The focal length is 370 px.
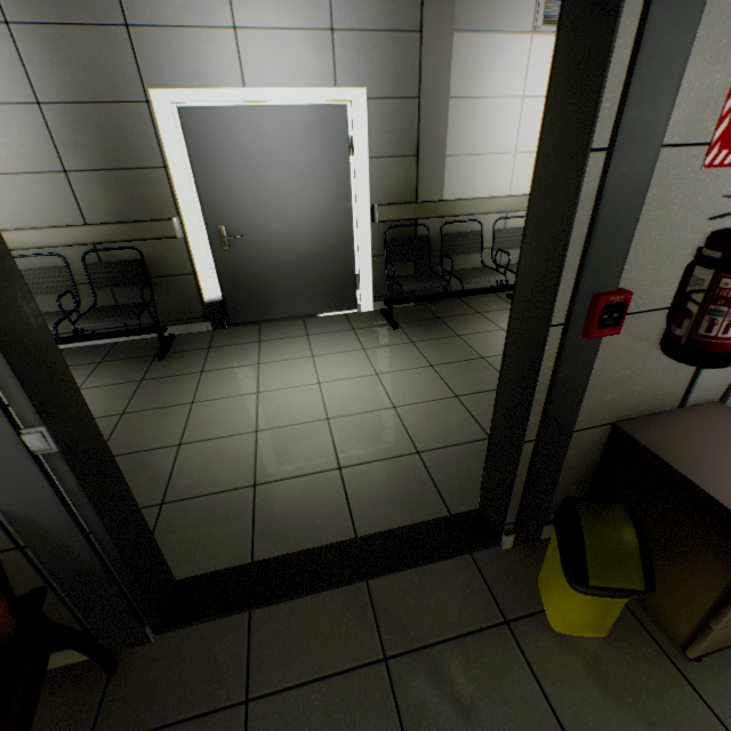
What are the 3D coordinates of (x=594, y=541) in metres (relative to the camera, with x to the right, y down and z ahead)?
(0.77, 0.59, 1.22)

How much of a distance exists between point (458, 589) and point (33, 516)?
1541 mm

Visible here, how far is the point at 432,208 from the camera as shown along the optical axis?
403 cm

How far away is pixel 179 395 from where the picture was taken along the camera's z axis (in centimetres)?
297

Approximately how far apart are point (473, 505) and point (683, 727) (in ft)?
3.22

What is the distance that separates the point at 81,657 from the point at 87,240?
3424 millimetres

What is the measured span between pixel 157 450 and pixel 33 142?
2879mm

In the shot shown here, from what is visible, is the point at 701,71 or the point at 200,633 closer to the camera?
the point at 701,71

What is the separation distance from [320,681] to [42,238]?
4147 mm

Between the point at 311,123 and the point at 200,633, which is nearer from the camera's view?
the point at 200,633

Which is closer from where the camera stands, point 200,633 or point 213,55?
point 200,633

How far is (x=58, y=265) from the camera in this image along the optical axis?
11.5 feet

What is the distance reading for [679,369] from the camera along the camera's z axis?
143 cm

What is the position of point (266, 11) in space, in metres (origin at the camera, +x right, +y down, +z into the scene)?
(-0.81, -2.91, 3.01)

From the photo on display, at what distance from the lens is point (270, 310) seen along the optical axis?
13.7ft

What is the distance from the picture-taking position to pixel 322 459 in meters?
2.28

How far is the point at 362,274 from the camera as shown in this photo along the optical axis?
13.9 ft

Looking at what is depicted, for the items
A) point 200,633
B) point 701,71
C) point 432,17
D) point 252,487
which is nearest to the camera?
point 701,71

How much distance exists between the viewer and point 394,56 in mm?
3352

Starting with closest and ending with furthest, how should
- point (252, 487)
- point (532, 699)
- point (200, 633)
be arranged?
1. point (532, 699)
2. point (200, 633)
3. point (252, 487)

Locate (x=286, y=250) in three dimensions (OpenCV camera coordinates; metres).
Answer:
(-0.85, -1.23, 3.92)

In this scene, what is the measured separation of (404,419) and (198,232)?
279cm

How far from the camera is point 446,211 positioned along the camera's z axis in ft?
13.4
